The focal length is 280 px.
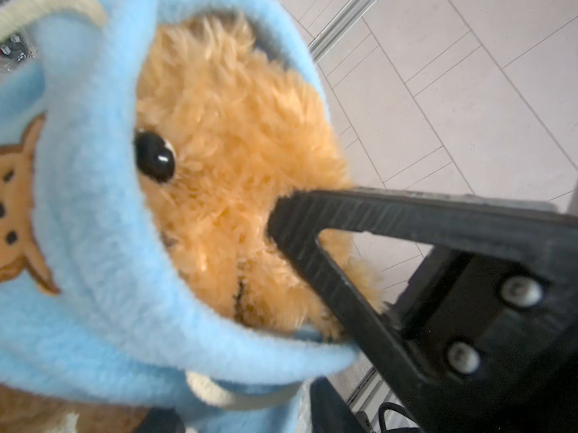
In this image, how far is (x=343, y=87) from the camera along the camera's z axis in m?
0.763

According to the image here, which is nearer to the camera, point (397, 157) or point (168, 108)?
point (168, 108)

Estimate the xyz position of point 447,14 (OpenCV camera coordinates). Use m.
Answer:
(0.319, -0.389, 0.654)

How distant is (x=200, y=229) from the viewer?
69 millimetres

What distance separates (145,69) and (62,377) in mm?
69

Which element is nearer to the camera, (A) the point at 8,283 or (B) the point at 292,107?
(A) the point at 8,283

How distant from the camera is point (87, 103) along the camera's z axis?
0.048 metres

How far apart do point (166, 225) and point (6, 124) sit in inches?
1.74

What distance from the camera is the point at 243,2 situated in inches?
2.98

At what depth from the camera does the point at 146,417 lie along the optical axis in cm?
6.7

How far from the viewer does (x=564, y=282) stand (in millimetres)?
72

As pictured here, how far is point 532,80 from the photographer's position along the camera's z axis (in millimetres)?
587

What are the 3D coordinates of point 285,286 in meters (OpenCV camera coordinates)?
(-0.002, 0.020, 0.082)

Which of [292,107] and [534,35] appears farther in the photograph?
[534,35]

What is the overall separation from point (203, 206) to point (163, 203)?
0.40 inches

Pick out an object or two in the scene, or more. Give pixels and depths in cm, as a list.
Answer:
- light blue hoodie (81, 234): 4.6 cm

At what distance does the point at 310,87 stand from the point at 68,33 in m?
0.063

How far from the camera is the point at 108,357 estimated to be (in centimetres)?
5.7
